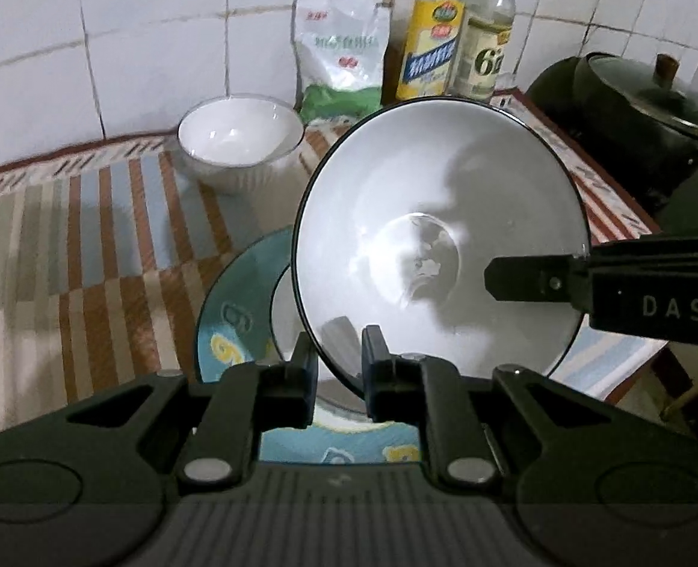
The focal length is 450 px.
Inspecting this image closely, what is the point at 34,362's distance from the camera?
27.9 centimetres

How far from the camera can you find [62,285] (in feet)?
1.057

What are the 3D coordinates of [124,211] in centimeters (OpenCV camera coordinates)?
(-20.9, -6.3, 37.9)

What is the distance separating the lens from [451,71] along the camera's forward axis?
0.527 metres

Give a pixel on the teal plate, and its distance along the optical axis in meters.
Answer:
(235,303), 0.285 meters

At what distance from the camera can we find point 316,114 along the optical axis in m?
0.493

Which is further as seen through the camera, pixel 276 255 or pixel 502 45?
pixel 502 45

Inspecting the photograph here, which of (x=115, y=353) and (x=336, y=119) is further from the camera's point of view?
(x=336, y=119)

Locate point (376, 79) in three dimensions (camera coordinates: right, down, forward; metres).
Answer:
(0.033, -0.235, 0.481)

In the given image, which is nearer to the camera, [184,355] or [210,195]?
[184,355]

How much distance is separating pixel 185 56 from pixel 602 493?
19.50 inches

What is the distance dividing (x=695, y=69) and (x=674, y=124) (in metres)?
0.733

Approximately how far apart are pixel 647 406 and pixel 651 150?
1022 millimetres

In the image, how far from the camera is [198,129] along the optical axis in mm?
394

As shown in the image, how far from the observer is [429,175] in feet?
0.570

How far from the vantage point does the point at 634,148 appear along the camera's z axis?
515mm

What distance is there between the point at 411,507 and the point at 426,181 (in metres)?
0.140
